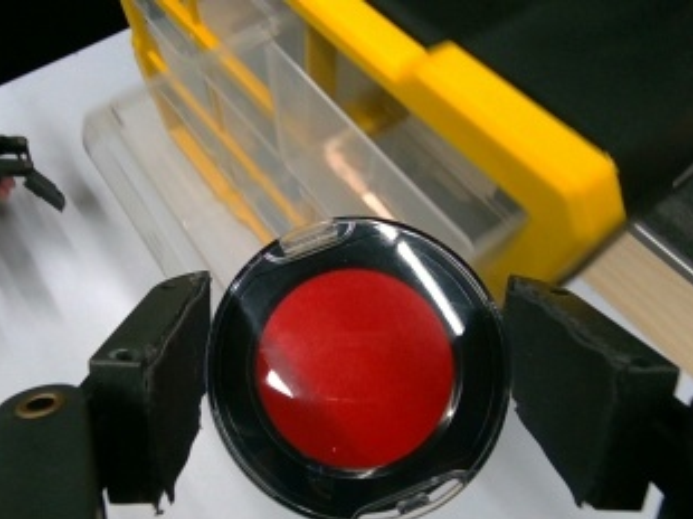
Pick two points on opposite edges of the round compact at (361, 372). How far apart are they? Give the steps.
Real size ≈ 5.1 cm
Endpoints: (209, 372), (506, 372)
Size in the image = 506 - 209 = 297 px
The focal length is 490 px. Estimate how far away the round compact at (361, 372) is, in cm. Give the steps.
Distance from the camera = focal length * real size / size in the image = 490 * 5.1 / 297 = 8.4 cm
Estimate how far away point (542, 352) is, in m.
0.084
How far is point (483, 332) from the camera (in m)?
0.084
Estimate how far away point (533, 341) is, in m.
0.086
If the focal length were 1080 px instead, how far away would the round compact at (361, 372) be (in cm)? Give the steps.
Distance from the camera = focal length * real size / size in the image = 1080 * 5.1 / 297 = 18.5 cm
